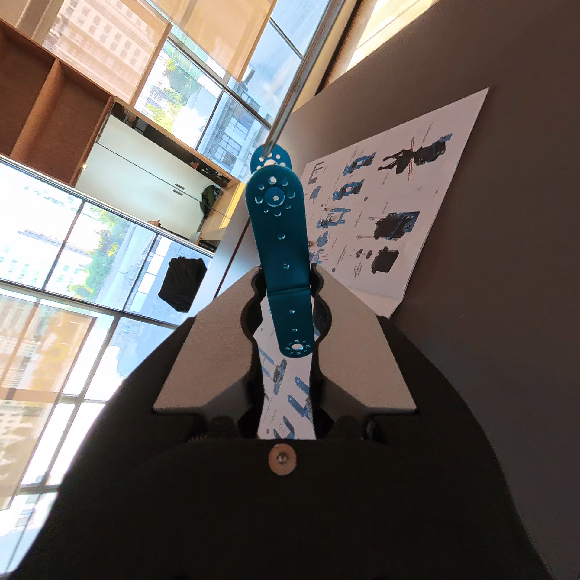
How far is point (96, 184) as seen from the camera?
2743 mm

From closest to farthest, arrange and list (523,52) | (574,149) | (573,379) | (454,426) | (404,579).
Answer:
(404,579) < (454,426) < (573,379) < (574,149) < (523,52)

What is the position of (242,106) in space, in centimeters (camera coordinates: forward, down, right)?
(346.1, -261.1, -68.1)

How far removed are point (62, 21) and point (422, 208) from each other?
392.3 cm

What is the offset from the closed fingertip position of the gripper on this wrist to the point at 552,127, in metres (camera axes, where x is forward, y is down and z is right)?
(0.016, -0.098, 0.182)

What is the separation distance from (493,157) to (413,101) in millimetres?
153

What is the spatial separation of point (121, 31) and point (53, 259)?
2.52 m

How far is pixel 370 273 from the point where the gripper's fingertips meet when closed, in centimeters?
12.2

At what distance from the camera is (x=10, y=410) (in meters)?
2.77

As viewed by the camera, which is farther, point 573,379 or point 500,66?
point 500,66

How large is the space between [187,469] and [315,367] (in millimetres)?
40

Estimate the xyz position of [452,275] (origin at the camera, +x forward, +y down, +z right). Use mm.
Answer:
(185, -11, 124)

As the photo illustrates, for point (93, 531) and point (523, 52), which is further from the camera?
point (523, 52)

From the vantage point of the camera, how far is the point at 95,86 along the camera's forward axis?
7.279 ft

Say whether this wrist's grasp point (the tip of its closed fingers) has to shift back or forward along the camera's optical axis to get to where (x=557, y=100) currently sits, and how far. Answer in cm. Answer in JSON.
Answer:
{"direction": "forward", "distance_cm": 2.0}

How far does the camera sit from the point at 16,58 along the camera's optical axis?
2114 millimetres

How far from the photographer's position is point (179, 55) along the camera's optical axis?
2958 mm

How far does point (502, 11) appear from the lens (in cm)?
23.6

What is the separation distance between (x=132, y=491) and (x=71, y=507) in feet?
0.04

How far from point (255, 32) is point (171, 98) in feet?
4.62

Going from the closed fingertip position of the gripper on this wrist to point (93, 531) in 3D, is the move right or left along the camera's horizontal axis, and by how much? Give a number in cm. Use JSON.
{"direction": "left", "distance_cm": 3.3}

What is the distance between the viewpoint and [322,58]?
11.829 feet

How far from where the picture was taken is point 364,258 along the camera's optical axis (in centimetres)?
25.7

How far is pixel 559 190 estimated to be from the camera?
6.06 inches

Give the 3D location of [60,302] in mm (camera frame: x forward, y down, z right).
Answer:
(2829, 142, -2668)

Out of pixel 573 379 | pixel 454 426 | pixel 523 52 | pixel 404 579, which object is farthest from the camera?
pixel 523 52

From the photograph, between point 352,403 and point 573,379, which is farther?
point 573,379
